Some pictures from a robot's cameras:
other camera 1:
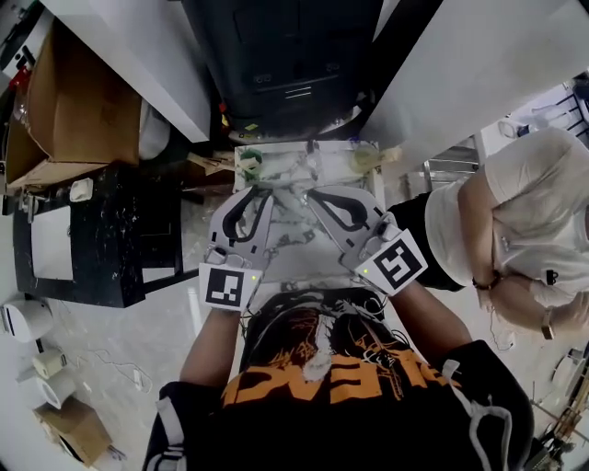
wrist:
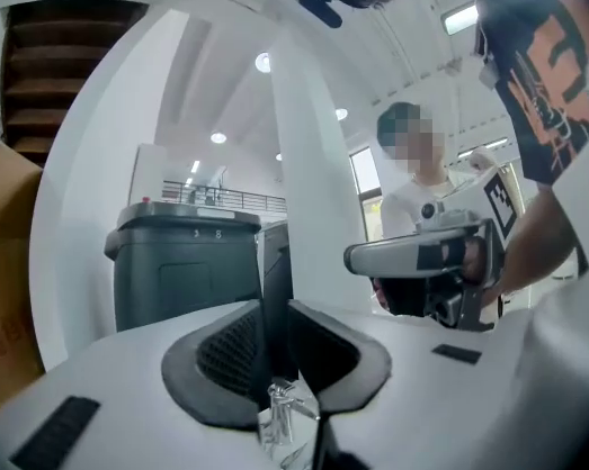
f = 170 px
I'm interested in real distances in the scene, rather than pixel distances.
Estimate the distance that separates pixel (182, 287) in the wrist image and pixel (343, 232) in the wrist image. Around 53.8 cm.
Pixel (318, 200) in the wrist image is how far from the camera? It's roughly 62.4 cm from the lens.
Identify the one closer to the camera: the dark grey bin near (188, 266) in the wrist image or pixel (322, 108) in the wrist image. Looks like the dark grey bin near (188, 266) in the wrist image.
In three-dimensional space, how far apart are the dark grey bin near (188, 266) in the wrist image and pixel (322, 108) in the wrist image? roughly 81.4 cm
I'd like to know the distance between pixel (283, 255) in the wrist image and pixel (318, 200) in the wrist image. Estimated: 42.5 cm.
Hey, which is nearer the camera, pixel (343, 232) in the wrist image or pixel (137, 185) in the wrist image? The closer one is pixel (343, 232) in the wrist image.
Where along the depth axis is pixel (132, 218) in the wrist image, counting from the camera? 34.6 cm from the camera.
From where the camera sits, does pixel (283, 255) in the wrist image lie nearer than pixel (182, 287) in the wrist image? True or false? False.
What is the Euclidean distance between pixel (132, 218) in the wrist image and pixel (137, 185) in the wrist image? It's about 106.7 cm.
